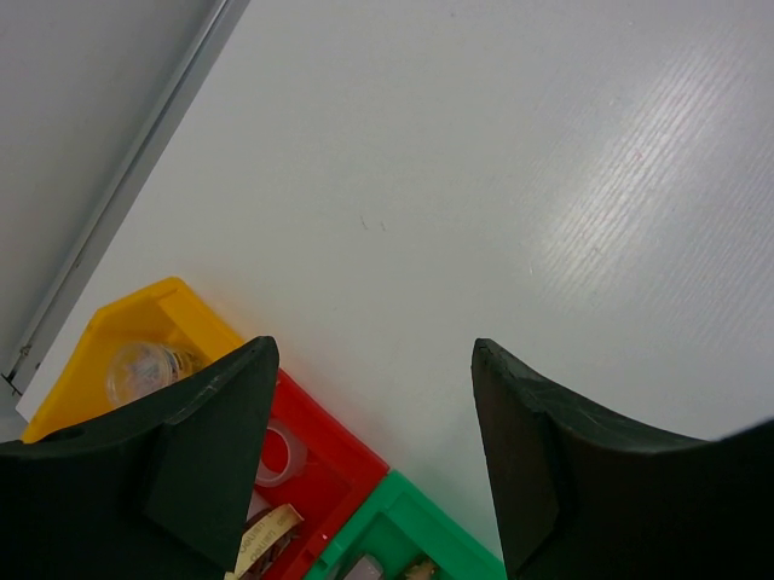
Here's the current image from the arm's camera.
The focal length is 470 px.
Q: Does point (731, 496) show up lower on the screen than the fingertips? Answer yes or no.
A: Yes.
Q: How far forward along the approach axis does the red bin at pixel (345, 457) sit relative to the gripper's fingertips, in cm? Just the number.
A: 3.8
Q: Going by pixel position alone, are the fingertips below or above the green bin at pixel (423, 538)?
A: Above.
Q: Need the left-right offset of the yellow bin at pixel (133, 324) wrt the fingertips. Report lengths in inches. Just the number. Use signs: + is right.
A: -7.9
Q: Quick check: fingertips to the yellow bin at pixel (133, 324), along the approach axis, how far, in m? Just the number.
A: 0.139
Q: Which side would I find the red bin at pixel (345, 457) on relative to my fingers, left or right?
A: left
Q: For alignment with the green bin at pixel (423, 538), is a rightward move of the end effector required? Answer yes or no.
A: Yes.
